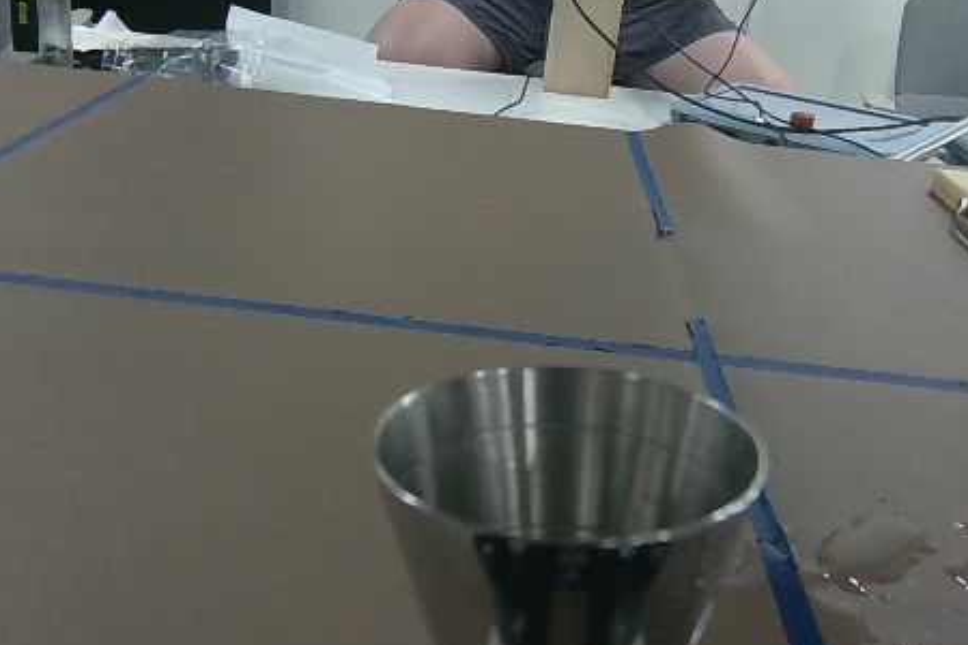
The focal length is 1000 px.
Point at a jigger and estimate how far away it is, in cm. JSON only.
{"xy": [571, 502], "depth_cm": 20.8}
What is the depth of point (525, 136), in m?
0.761
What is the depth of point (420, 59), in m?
1.534
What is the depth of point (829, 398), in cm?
41.8
